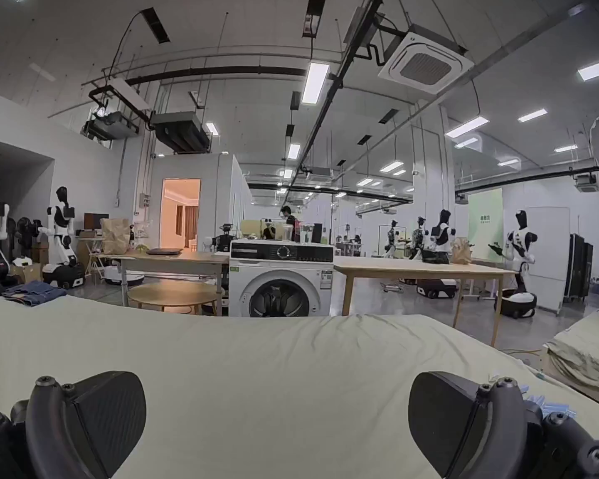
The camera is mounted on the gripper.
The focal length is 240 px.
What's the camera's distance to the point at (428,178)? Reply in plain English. The camera is 5.90 m from the point at (428,178).
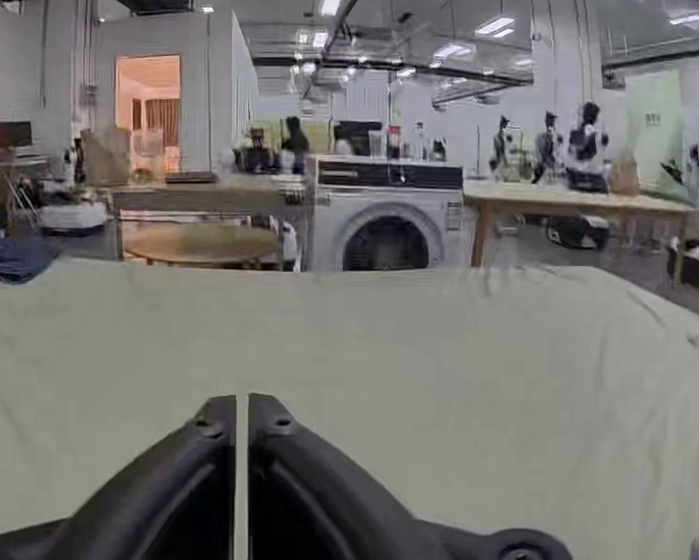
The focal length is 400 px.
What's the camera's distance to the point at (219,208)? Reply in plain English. The camera is 1.48 m from the point at (219,208).
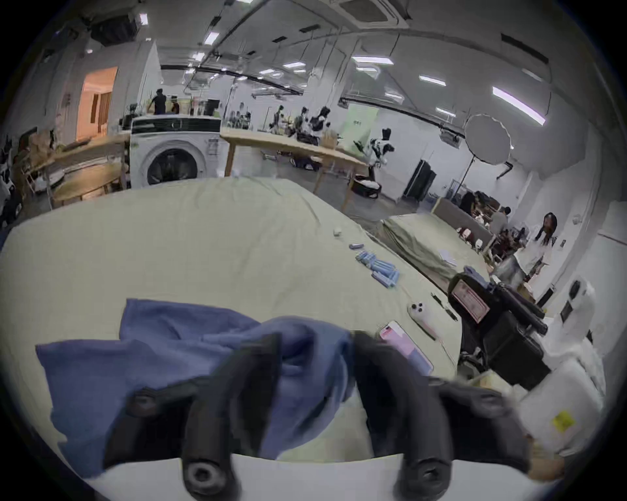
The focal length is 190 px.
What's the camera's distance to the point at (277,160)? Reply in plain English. The camera is 4.07 m from the point at (277,160).
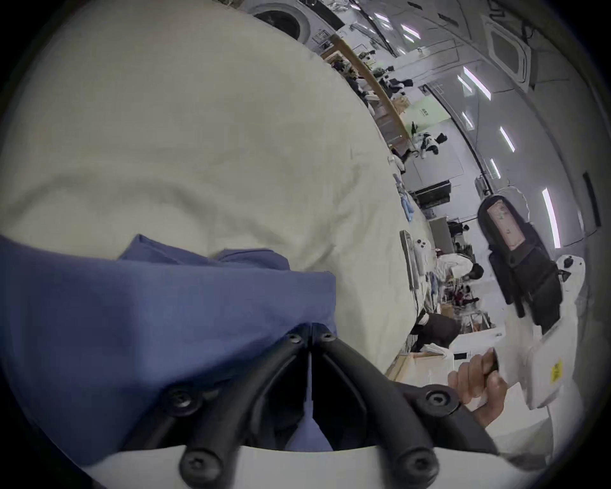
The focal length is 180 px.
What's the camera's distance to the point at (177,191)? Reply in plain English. The camera is 0.09 m from the point at (177,191).
